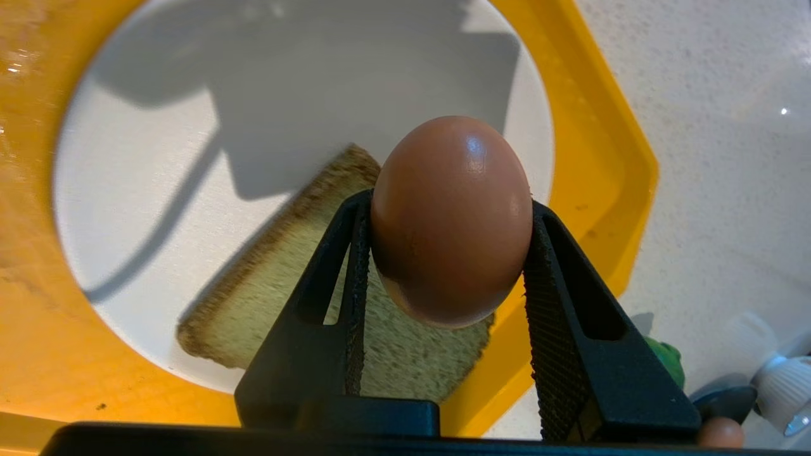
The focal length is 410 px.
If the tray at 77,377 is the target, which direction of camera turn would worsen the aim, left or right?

right

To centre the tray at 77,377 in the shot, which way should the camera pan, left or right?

left

